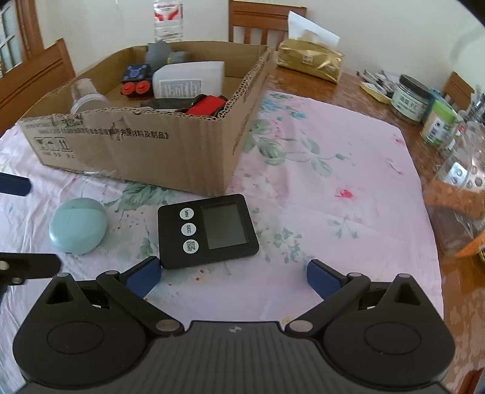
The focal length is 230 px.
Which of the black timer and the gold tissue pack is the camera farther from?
the gold tissue pack
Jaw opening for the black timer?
6.8 centimeters
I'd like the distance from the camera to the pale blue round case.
13.9 centimeters
